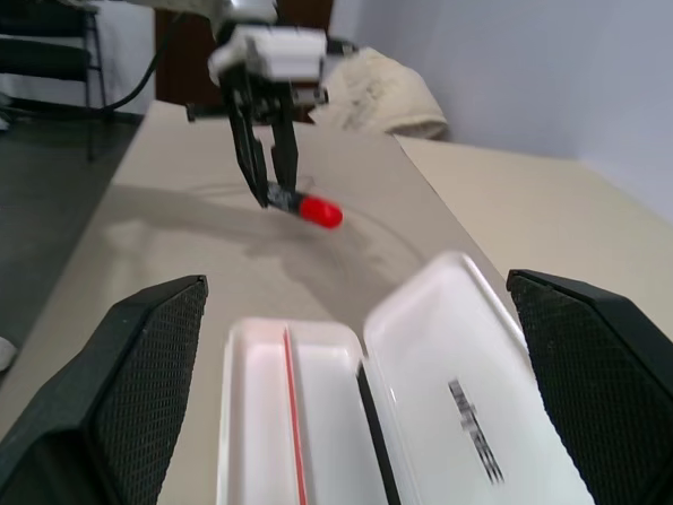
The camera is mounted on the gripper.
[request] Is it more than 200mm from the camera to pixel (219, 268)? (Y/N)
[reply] Y.
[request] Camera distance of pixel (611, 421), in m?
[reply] The depth is 0.068m.
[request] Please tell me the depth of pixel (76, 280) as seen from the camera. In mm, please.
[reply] Maybe 335mm.
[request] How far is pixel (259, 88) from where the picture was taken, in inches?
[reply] 12.2in or so.
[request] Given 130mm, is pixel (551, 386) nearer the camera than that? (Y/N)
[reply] Y.
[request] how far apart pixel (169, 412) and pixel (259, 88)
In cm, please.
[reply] I get 27.6cm.
